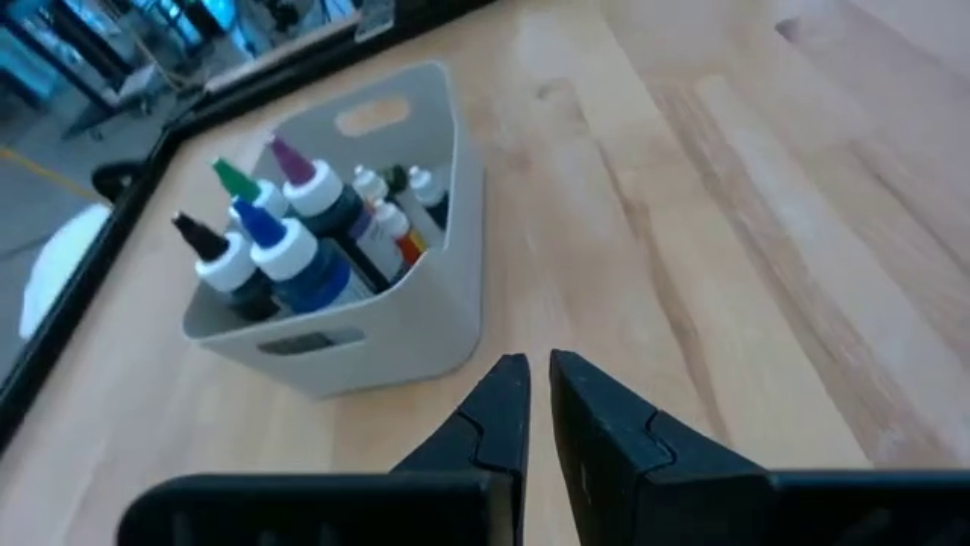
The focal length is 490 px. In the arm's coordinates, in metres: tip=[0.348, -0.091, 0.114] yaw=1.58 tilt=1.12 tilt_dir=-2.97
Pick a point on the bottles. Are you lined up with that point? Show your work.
Bottles: at (294, 251)
Where the gripper would land if lowered straight down: (615, 520)
Gap right in the picture ≈ -0.108 m
Gap up in the picture ≈ 0.096 m
Picture right, in the arm's axes = (cos(yaw), sin(yaw)) = (cos(1.58), sin(1.58)) = (-0.009, 1.000)
Picture up, in the arm's axes = (-sin(yaw), cos(yaw)) = (-1.000, -0.009)
Move = gap right × picture right + gap up × picture up = -0.108 × (-0.009, 1.000) + 0.096 × (-1.000, -0.009) = (-0.095, -0.109) m
New position = tip + move = (0.348, -0.091) + (-0.095, -0.109) = (0.253, -0.200) m
Length of the move = √((-0.095)² + (-0.109)²) = 0.145 m
Lined up (within 0.02 m)? 0.145 ≥ 0.02, so no
